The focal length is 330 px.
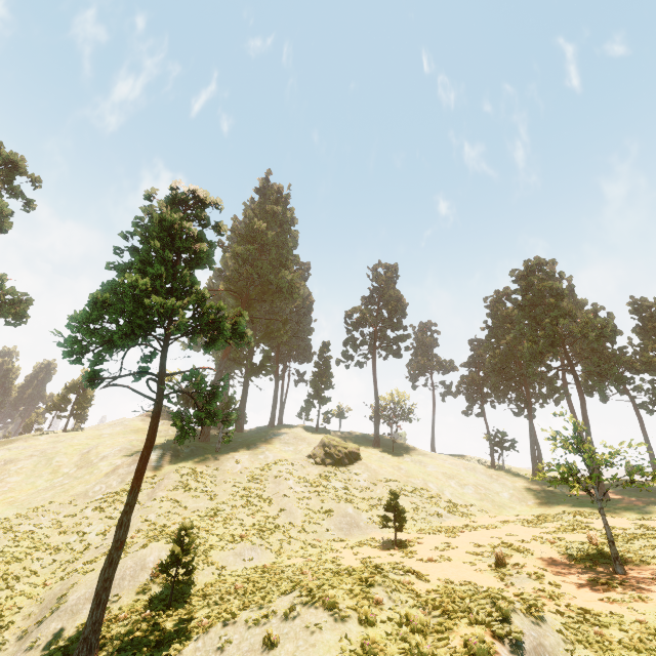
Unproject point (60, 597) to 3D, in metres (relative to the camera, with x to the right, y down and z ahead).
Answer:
(-14.55, 14.66, 17.88)

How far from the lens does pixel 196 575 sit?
18875 mm

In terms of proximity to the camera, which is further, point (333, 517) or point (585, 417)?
point (585, 417)

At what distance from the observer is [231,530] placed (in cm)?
2398

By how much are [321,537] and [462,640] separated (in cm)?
1801

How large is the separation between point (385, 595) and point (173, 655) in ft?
25.2

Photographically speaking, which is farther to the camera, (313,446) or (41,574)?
(313,446)

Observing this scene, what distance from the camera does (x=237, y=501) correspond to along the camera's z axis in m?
28.3

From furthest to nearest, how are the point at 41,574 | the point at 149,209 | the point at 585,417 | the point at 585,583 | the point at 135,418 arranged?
1. the point at 135,418
2. the point at 585,417
3. the point at 41,574
4. the point at 149,209
5. the point at 585,583

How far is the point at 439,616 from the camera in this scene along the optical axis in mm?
11172

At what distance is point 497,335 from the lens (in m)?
55.2

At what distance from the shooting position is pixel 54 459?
38.2 m

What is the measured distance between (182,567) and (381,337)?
161 ft

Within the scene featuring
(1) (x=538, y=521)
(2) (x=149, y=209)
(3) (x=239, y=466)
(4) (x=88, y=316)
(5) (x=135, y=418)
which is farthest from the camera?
(5) (x=135, y=418)

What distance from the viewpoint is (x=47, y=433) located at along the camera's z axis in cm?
5991

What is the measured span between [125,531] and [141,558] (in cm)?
635

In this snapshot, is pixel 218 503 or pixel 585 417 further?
pixel 585 417

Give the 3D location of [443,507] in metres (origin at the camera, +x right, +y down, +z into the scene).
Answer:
(10.96, 17.10, 31.17)

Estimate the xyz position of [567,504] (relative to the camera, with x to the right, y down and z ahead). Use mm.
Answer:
(23327, 17233, 31969)

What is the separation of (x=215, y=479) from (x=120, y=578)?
14521 mm

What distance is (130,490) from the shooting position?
15422mm

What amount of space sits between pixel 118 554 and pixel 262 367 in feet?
129

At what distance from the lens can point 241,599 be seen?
52.3 ft
